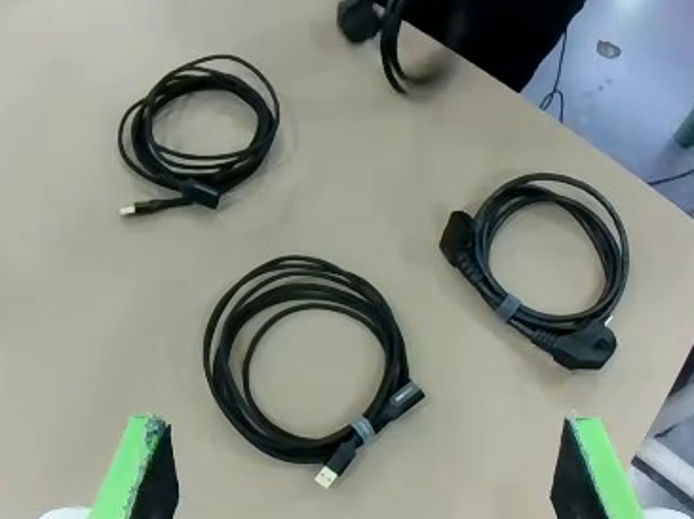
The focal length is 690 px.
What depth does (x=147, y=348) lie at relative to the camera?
51.1cm

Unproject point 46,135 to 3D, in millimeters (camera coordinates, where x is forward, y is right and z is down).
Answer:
(590, -278, -114)

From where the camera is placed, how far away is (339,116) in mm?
628

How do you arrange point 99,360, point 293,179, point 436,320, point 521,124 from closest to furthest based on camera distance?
1. point 99,360
2. point 436,320
3. point 293,179
4. point 521,124

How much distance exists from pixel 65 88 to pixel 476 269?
42.0cm

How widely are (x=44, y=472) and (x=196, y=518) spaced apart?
0.119 m

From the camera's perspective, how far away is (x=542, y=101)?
1853 mm

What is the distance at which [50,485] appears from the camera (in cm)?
45.5

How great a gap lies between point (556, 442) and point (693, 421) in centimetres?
116.7

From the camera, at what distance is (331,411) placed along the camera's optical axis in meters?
0.504

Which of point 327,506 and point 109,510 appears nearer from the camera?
point 109,510

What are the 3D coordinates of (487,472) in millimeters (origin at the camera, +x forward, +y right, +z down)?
(493, 105, 159)

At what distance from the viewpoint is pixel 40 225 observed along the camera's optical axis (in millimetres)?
549

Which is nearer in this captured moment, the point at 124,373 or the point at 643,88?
the point at 124,373

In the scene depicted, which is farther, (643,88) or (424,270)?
(643,88)

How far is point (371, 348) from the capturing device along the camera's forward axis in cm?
52.9

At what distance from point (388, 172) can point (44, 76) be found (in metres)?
0.352

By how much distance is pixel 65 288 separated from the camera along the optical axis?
52.7 centimetres

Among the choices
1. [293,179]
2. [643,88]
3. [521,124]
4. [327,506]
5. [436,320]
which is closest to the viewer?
[327,506]

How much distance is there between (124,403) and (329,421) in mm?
154

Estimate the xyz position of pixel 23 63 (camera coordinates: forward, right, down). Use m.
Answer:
(0.628, -0.327, -0.199)

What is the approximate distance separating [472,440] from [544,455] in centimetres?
5.9

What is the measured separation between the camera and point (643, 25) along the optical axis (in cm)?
208.1
